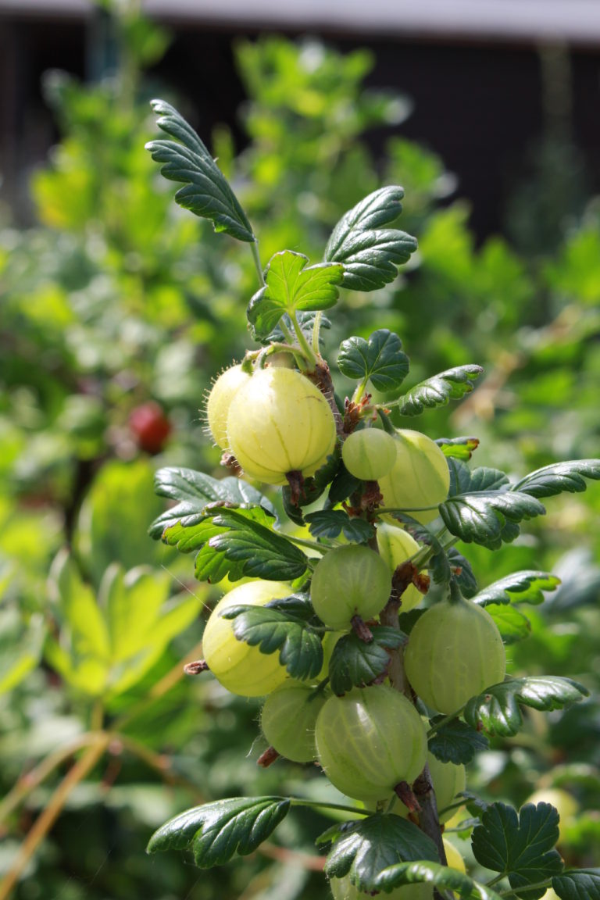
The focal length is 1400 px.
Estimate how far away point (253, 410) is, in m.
0.250
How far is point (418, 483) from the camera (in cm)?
25.1
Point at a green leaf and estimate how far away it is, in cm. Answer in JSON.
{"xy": [237, 546], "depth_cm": 24.7}
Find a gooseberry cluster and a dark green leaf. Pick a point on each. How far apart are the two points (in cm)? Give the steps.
Gooseberry cluster: pixel (351, 598), depth ≈ 24.0 cm
Dark green leaf: pixel (196, 173), depth ≈ 25.4 cm
Offset in the image plane ≈ 8.1 cm
Depth offset = 25.4 − 24.0 = 1.4 cm
Total distance = √(offset in the image plane² + depth offset²) = √(8.1² + 1.4²) = 8.2 cm
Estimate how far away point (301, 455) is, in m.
0.247
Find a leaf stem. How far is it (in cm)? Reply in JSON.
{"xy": [328, 805], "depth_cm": 24.8}
